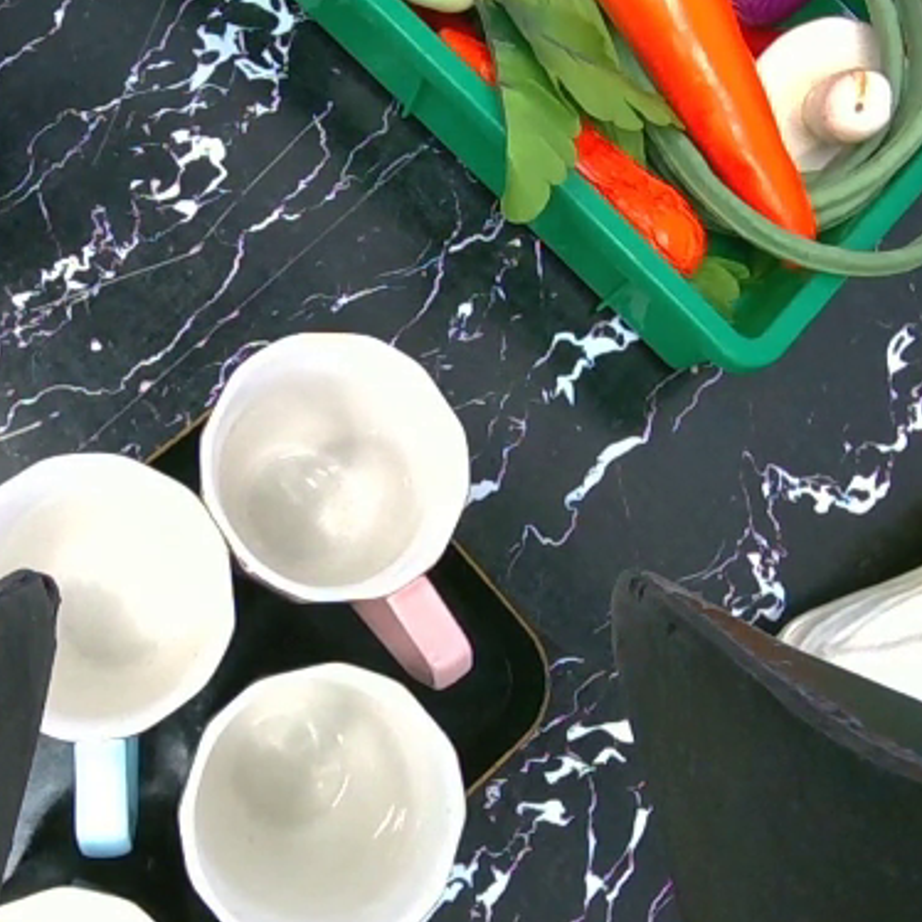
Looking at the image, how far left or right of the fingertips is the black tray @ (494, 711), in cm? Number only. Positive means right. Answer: +6.3
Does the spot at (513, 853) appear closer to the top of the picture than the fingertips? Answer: no
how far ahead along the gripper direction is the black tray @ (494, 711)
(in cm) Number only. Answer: 10.2
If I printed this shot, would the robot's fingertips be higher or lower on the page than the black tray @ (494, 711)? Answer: higher
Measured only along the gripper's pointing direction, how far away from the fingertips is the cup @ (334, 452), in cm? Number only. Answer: 12.7
